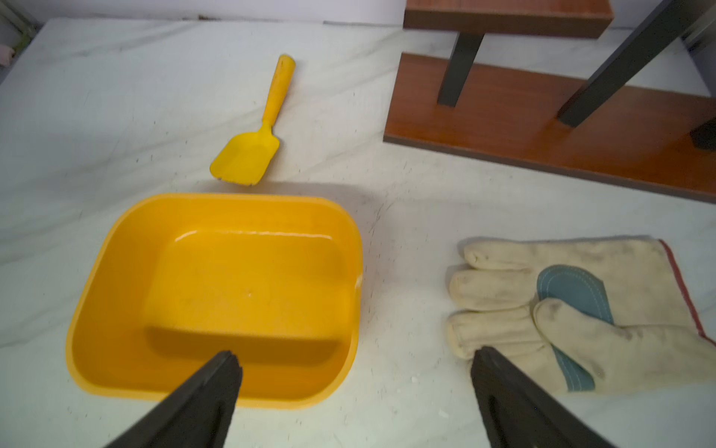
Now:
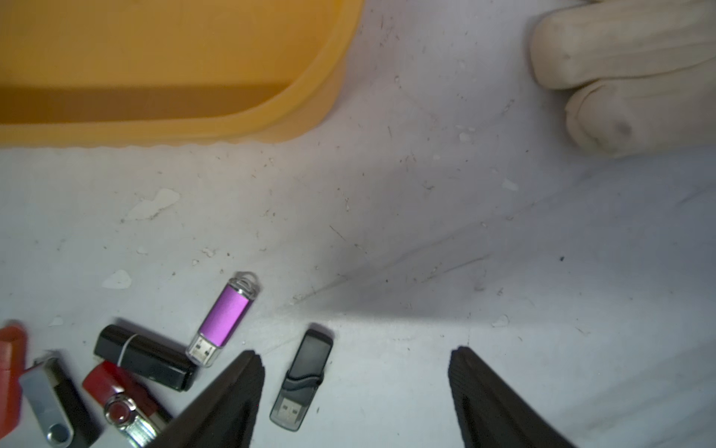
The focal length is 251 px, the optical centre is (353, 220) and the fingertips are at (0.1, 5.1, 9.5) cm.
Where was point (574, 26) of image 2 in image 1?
[465, 324]
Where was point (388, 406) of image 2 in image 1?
out of view
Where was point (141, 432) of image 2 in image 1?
out of view
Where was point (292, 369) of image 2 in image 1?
out of view
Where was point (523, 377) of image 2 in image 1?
out of view
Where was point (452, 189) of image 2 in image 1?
[408, 414]
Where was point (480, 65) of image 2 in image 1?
[420, 336]
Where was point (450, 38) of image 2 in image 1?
[404, 321]
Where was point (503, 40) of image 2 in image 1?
[431, 324]
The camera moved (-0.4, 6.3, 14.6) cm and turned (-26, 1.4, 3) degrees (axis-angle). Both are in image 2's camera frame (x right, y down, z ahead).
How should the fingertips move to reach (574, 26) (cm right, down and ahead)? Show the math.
Match in image 1: (465, 324)
Lens distortion: small, but non-square pixels can throw off triangulation
Depth by eye ~ 12.6 cm
Right of the camera ~ 11.1 cm
Down from the camera ~ -9.1 cm
From the fingertips = (right, down, depth) - fingertips = (11.1, -9.1, 12.6) - (0.1, 5.1, 9.5) = (11.0, -14.2, 3.1) cm
Between the fingers? no
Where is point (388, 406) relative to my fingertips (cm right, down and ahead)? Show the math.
Match in image 1: out of view, so can't triangulate
Depth by eye ~ 15.0 cm
Right of the camera ~ 2.1 cm
Down from the camera ~ 10.4 cm
From the fingertips = (right, down, depth) - fingertips = (2.1, 10.4, 15.0) - (0.1, 5.1, 9.5) = (2.0, 5.3, 5.5) cm
Between the fingers? no
